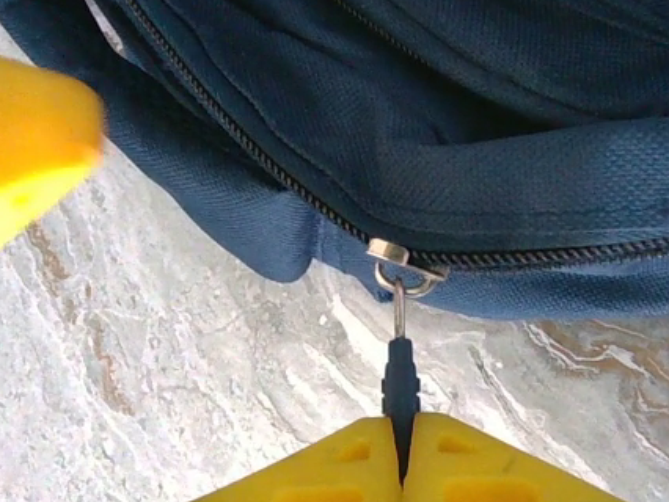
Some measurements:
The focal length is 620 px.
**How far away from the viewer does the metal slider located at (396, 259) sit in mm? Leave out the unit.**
100

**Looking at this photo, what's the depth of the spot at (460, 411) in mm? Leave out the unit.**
167

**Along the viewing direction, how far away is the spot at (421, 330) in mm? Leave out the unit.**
174

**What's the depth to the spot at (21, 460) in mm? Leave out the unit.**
224

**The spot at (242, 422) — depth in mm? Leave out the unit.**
192

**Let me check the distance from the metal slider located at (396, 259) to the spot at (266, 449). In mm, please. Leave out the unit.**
110

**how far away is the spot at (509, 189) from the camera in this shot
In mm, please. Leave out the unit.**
96

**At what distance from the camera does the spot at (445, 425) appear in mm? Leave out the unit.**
87

